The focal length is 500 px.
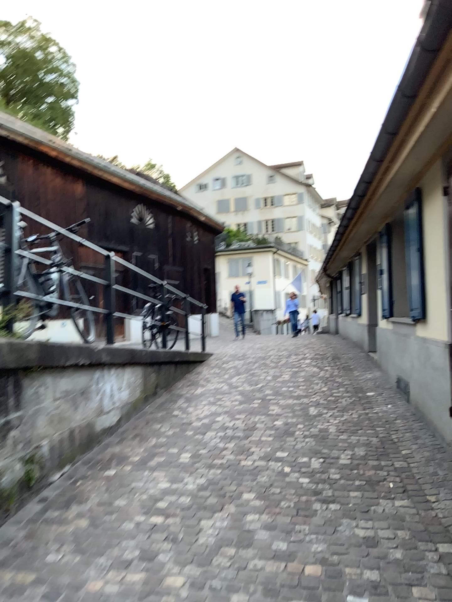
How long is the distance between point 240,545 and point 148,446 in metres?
1.83

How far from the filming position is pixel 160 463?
13.0 ft

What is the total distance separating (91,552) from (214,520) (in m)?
0.73

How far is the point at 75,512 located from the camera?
3133 millimetres

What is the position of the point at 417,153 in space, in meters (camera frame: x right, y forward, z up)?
(1.53, 4.00, 1.13)

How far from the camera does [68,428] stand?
4.00m

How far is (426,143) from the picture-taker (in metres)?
3.76

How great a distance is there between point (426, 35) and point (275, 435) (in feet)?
11.0

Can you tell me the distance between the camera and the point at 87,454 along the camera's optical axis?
168 inches

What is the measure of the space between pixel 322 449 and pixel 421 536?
144 centimetres

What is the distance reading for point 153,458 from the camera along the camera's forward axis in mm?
4086

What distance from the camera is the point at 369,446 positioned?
420 cm

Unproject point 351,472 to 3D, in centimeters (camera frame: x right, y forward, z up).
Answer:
(92, 366, -130)

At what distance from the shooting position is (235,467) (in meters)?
3.82

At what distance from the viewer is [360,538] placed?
276cm

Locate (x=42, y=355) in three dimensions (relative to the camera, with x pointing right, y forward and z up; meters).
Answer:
(-1.30, 3.56, -0.43)
